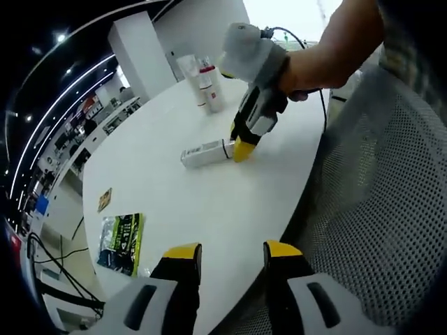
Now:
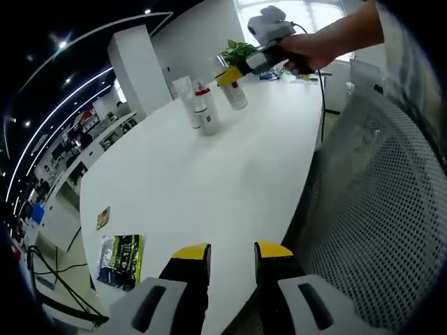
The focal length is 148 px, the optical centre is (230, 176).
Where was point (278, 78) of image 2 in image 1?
hidden
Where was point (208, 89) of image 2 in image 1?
[213, 67]
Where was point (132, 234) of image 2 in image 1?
[132, 214]
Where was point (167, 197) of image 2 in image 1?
[170, 174]
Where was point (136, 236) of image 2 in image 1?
[136, 215]
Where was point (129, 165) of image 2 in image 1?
[132, 145]
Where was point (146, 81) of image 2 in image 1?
[149, 65]
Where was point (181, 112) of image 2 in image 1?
[185, 92]
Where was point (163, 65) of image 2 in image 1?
[167, 50]
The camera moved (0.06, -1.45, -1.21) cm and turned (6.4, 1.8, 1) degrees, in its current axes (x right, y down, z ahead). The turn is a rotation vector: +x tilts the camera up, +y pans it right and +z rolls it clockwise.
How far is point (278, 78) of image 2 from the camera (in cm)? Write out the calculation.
Match in image 1: hidden, so can't triangulate
Depth by eye ≈ 85.0 cm
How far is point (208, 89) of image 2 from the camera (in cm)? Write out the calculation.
Match in image 1: (213, 67)
Lens distortion: too large to triangulate
Depth by eye ≈ 36.8 cm
